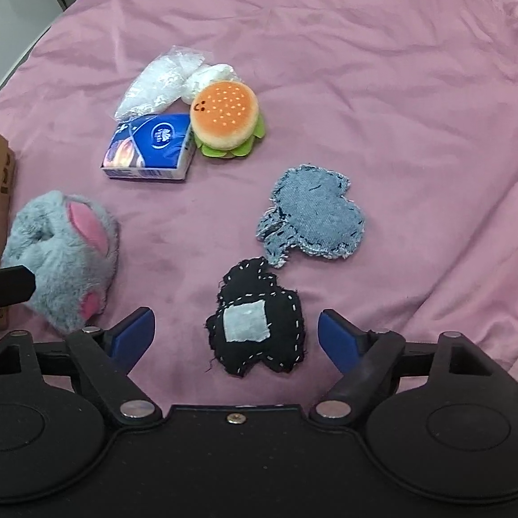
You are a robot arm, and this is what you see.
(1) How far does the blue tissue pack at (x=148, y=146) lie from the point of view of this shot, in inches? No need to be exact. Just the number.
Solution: 10
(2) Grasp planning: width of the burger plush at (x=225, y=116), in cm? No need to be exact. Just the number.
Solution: 5
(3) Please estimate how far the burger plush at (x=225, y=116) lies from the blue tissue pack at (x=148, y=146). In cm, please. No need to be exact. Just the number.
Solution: 6
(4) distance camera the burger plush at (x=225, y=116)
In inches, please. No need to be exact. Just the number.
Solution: 9
